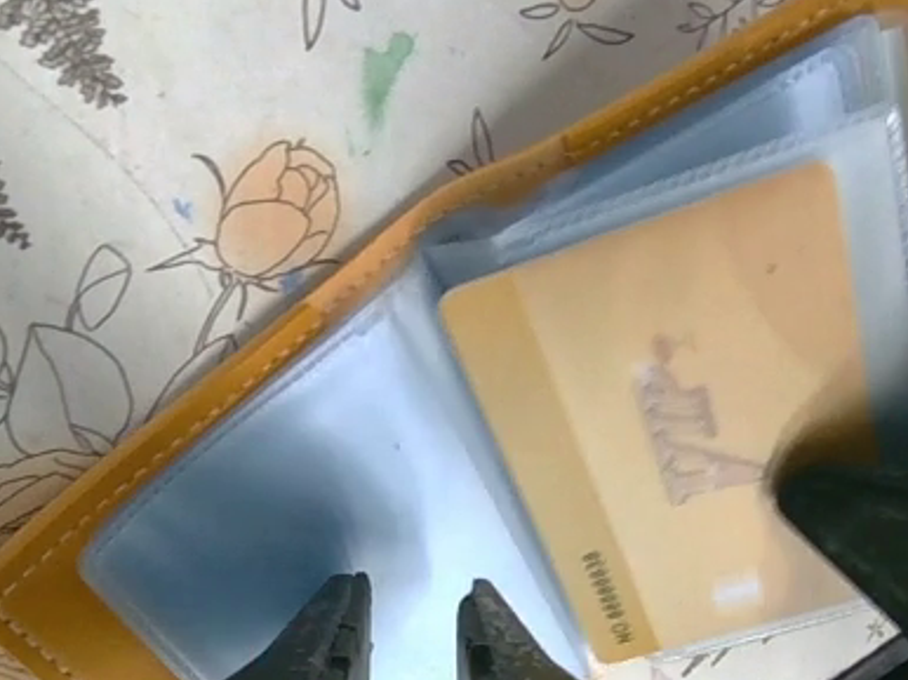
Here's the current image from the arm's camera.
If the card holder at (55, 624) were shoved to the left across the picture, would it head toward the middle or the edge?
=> The edge
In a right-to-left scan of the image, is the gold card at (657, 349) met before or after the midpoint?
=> Before
